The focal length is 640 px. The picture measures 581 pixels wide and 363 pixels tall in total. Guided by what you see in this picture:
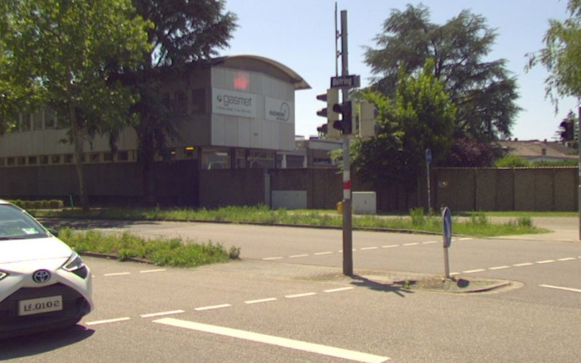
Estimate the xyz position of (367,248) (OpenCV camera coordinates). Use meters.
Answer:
(1.84, 1.57, 15.54)

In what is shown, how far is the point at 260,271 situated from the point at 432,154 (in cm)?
2263

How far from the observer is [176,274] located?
37.8ft

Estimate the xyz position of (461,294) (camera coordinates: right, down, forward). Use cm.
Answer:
(229, 148, 870)

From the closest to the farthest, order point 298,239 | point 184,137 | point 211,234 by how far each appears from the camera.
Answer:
point 298,239 → point 211,234 → point 184,137

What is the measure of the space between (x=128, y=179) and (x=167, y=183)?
366 cm

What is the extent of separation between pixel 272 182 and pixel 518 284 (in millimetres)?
28483

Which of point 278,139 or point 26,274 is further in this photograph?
point 278,139

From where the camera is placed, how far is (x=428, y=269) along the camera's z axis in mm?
11591

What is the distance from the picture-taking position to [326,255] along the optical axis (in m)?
14.2

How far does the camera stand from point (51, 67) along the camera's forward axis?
2831 centimetres

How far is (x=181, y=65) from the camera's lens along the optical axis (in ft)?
111

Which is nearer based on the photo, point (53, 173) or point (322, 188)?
point (322, 188)

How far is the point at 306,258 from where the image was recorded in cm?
1375

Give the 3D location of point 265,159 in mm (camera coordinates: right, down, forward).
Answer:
(-1899, -1552, 46560)

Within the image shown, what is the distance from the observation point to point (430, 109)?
32.0 m

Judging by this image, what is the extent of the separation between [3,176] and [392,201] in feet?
109

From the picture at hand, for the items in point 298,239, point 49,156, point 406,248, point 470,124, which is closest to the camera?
point 406,248

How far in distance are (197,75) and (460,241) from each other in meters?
22.2

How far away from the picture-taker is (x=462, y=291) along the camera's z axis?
30.1 feet

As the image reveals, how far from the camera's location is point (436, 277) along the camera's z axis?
1034 cm

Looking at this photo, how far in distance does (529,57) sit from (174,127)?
18.3m

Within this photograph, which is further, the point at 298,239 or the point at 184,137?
the point at 184,137
